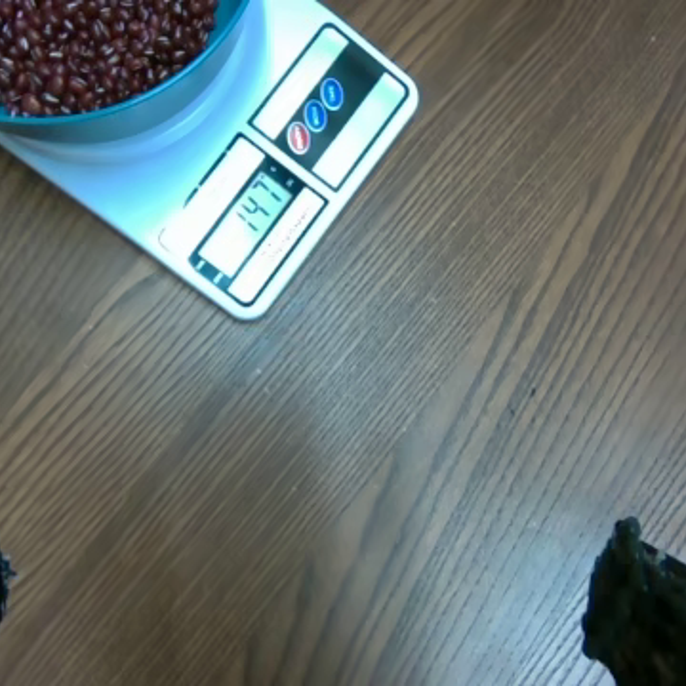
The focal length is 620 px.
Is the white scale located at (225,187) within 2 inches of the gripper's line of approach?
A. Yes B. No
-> A.
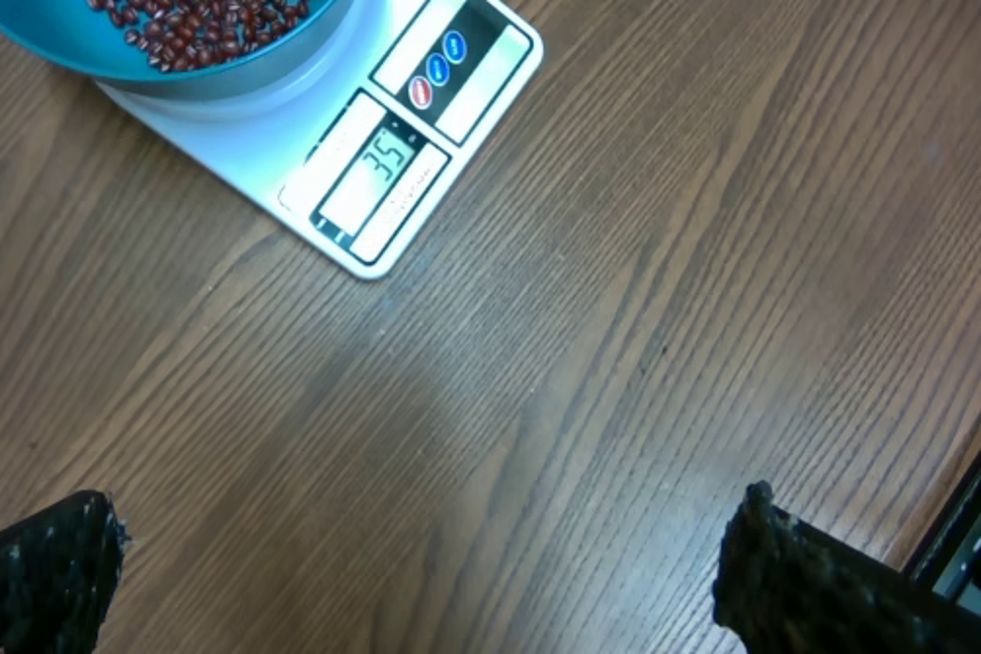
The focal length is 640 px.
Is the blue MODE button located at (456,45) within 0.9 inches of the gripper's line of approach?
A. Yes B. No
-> B.
